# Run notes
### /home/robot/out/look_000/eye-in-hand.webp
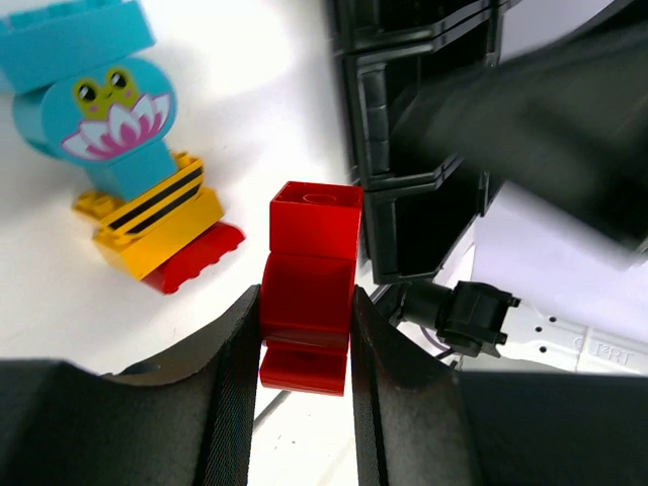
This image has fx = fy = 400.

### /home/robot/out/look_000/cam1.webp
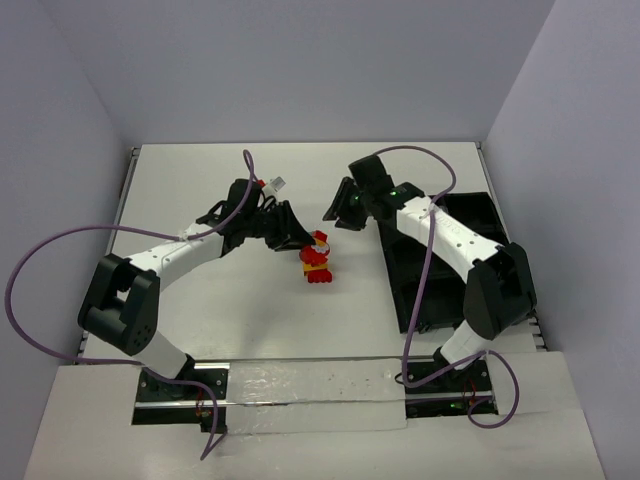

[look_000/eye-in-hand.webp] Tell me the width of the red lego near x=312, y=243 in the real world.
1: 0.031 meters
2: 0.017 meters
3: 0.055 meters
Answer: 1: 0.031 meters
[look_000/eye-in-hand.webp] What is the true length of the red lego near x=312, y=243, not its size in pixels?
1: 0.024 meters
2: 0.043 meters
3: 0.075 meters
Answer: 3: 0.075 meters
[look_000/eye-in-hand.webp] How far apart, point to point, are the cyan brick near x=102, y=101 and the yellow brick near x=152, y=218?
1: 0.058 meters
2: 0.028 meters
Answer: 1: 0.058 meters
